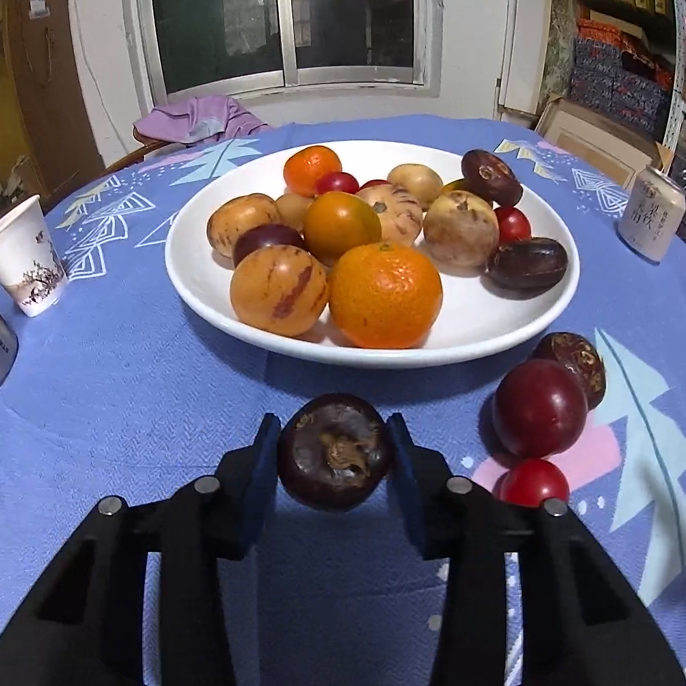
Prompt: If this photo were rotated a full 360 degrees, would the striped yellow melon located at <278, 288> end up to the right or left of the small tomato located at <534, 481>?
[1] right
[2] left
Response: 2

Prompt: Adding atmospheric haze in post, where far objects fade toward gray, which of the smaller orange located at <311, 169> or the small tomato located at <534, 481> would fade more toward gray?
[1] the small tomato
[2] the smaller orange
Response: 2

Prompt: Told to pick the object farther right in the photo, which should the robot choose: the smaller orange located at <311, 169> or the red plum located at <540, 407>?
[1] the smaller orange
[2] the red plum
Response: 2

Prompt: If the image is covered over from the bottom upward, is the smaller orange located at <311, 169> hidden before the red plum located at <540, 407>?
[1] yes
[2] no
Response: 2

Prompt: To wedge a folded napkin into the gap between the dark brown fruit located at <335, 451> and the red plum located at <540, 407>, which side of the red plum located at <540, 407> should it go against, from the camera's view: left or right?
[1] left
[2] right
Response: 1

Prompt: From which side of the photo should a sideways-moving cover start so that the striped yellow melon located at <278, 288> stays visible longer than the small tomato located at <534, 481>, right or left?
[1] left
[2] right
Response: 2

